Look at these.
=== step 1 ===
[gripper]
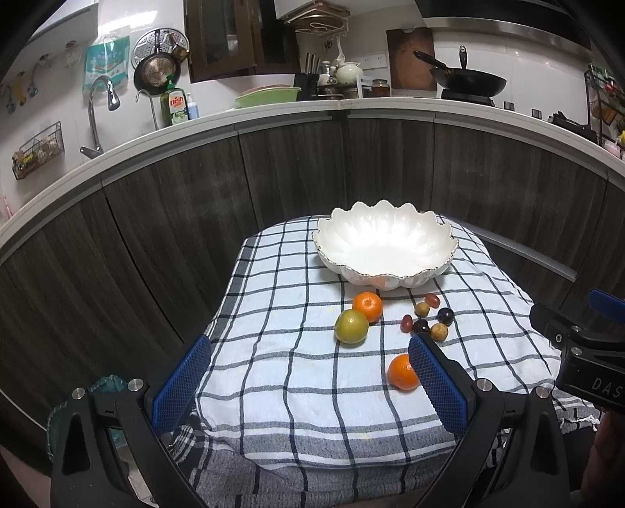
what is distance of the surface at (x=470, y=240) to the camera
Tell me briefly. Depth: 488 millimeters.
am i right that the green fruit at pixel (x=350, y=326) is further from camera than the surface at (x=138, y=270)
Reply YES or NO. NO
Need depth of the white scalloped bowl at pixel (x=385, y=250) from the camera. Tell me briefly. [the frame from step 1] Maybe 498 millimeters.
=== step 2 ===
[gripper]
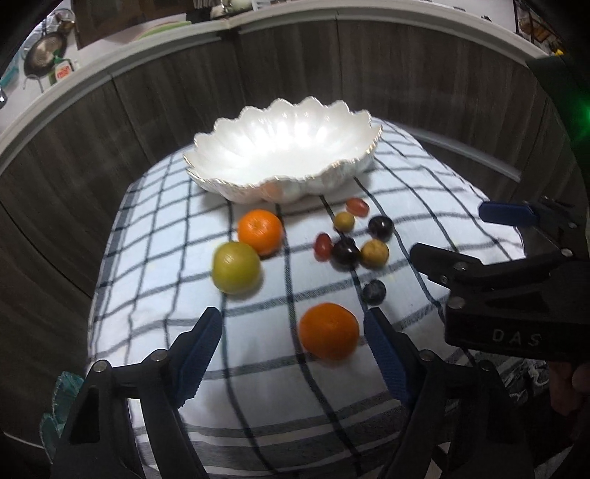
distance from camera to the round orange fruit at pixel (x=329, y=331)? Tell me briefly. Approximately 143 millimeters.
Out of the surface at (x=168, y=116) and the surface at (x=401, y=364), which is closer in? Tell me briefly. The nearer one is the surface at (x=401, y=364).
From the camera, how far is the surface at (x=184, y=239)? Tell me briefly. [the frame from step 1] Estimated at 605 millimeters.
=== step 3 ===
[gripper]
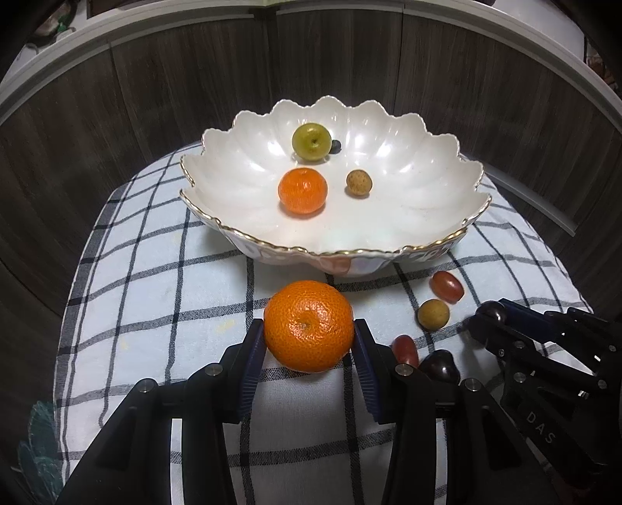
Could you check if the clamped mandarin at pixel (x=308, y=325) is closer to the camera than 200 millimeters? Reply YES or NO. YES
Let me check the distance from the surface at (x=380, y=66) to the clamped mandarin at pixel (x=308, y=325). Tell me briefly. It comes to 592 millimeters.
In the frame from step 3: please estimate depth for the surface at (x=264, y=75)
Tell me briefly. Its depth is about 541 millimeters.
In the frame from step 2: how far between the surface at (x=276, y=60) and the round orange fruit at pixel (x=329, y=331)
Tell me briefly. About 771 millimeters, straight-line.
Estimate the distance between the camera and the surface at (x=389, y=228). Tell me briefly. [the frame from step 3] The depth is 204 millimeters.
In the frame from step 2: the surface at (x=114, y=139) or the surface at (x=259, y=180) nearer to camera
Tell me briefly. I'd say the surface at (x=259, y=180).
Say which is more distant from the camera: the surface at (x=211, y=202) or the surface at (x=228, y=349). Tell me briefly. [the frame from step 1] The surface at (x=211, y=202) is the more distant one.
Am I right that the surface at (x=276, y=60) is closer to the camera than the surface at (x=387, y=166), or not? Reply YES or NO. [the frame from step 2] NO
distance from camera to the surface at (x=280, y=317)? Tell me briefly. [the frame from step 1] The surface at (x=280, y=317) sits about 382 millimeters away.
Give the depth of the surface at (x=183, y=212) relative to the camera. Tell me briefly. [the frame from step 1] I'd say 575 millimeters.
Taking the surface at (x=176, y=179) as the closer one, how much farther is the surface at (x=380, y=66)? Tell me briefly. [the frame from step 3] 114 millimeters, approximately.
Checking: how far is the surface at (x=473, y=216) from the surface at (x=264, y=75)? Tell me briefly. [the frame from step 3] I'd say 709 millimeters.
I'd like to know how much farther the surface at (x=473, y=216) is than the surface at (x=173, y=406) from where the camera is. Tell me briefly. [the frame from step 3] Depth difference is 78 millimeters.
